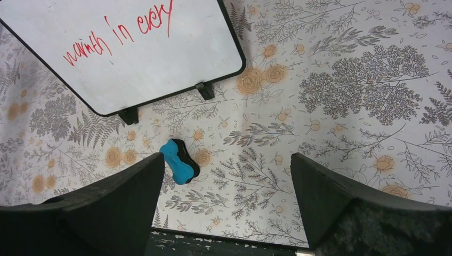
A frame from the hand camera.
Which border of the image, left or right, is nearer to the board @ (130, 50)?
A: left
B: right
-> A
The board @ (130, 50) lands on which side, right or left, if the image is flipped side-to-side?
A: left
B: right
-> B
